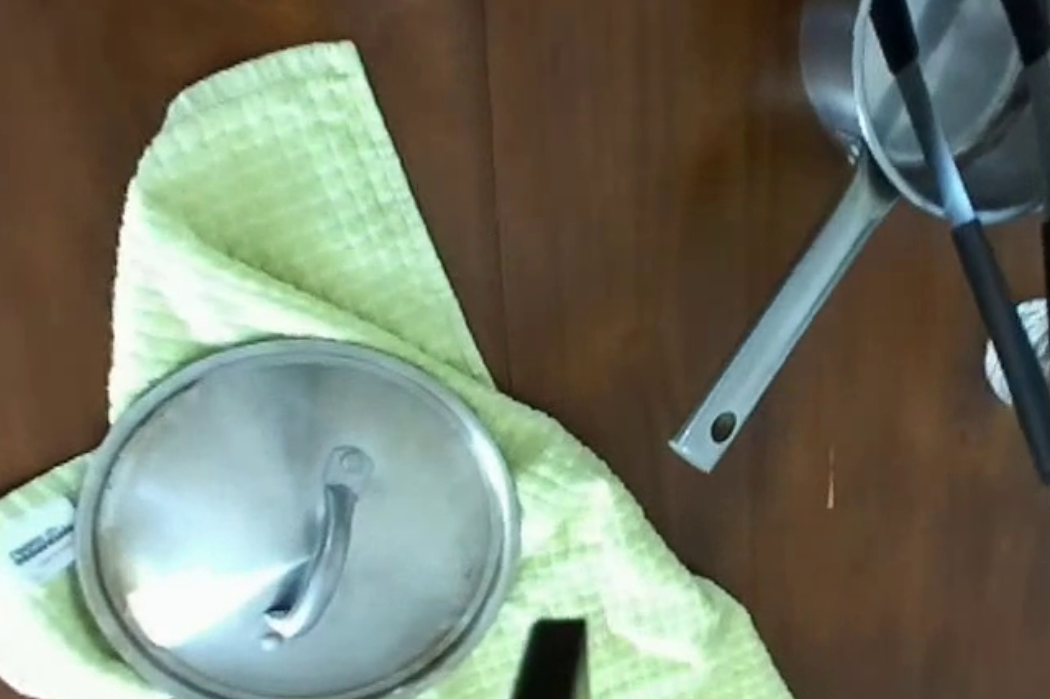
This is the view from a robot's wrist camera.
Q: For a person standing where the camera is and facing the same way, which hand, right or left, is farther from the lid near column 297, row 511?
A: Right.
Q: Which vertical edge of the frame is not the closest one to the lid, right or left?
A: Right.
